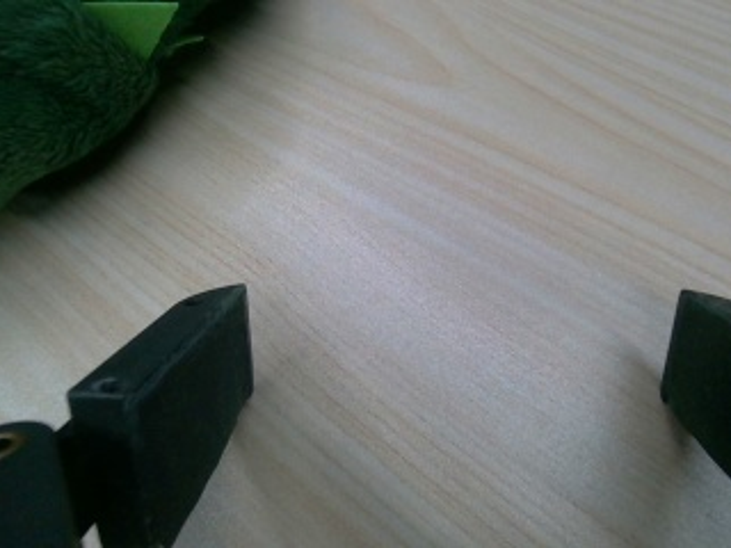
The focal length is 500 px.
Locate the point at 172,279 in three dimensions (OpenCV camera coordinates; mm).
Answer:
(-44, 1, 118)

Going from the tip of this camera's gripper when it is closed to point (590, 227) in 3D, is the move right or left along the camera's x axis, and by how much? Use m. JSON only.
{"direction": "right", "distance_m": 0.036}

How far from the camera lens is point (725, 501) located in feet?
0.283

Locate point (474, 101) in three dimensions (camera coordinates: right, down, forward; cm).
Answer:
(3.1, -4.9, 13.9)

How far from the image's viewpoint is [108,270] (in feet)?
0.394

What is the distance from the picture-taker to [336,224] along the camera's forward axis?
122 millimetres

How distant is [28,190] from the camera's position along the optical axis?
13.4 centimetres

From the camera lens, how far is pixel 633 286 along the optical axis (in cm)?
10.9

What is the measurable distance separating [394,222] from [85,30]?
82mm

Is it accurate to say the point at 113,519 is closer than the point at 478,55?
Yes

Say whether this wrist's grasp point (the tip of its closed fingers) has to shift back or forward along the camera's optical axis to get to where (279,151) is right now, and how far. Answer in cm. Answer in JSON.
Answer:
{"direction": "forward", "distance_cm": 2.3}

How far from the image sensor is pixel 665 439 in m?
0.092

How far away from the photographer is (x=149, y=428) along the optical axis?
59mm

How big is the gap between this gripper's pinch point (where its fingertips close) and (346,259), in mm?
26

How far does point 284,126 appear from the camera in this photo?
0.455 ft

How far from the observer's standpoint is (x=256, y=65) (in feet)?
0.498

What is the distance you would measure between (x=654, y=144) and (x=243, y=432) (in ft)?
0.410

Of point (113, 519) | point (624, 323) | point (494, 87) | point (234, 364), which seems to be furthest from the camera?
point (494, 87)

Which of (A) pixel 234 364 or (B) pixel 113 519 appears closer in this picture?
(B) pixel 113 519

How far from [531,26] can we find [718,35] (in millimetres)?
59

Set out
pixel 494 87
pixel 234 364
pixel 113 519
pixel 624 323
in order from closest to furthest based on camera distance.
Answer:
1. pixel 113 519
2. pixel 234 364
3. pixel 624 323
4. pixel 494 87

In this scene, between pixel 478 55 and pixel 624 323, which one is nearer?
pixel 624 323

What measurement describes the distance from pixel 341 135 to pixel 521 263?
6.0 centimetres

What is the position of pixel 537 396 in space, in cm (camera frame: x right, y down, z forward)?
(3.5, 2.5, 9.9)

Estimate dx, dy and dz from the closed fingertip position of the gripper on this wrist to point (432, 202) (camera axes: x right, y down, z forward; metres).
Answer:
(-0.002, -0.024, 0.012)

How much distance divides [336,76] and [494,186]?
0.059 m
